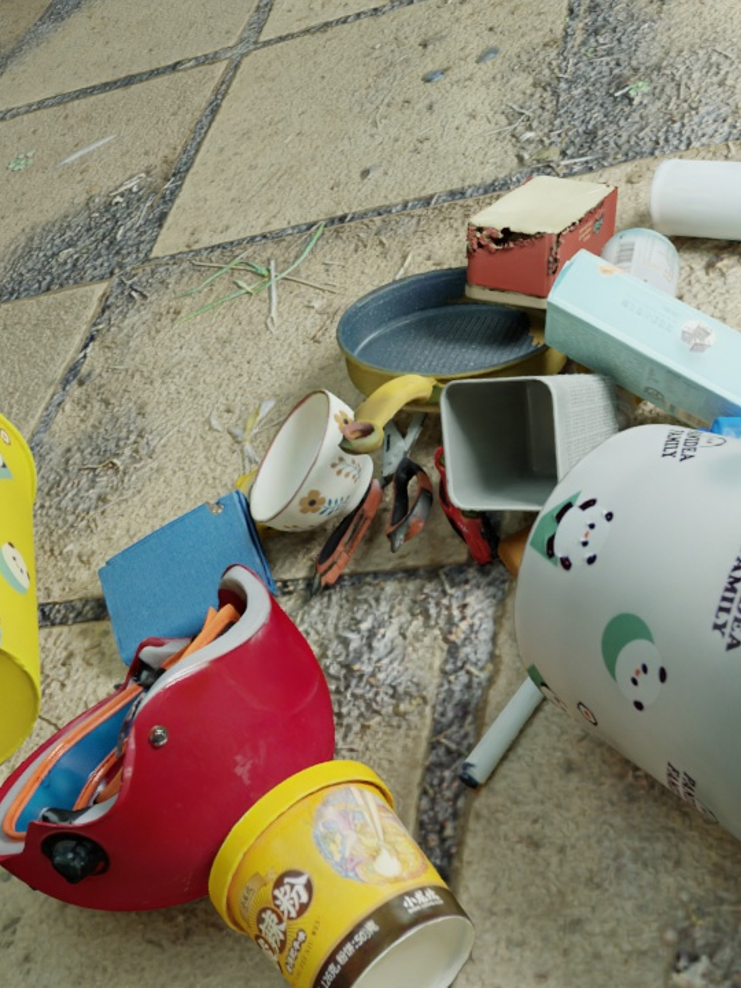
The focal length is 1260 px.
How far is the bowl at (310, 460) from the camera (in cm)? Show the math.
Opposite edges: (343, 401), (264, 527)
True span ≈ 11.5 cm
Span in the image = √((343 − 264)² + (527 − 401)²) = 149 px
Depth = focal length × true span / span in the image = 1260 × 11.5 / 149 = 97.2 cm
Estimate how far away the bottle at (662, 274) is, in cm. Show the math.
Opposite edges: (615, 233), (638, 406)
True span ≈ 13.8 cm
Span in the image = √((638 − 615)² + (406 − 233)²) = 175 px
Depth = focal length × true span / span in the image = 1260 × 13.8 / 175 = 99.4 cm
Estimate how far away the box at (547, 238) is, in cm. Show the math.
Opposite edges: (467, 233), (614, 233)
True span ≈ 12.4 cm
Span in the image = 614 − 467 = 147 px
Depth = focal length × true span / span in the image = 1260 × 12.4 / 147 = 106.3 cm
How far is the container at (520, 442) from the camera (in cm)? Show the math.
Opposite edges: (442, 424), (622, 424)
True span ≈ 12.8 cm
Span in the image = 622 − 442 = 180 px
Depth = focal length × true span / span in the image = 1260 × 12.8 / 180 = 89.6 cm
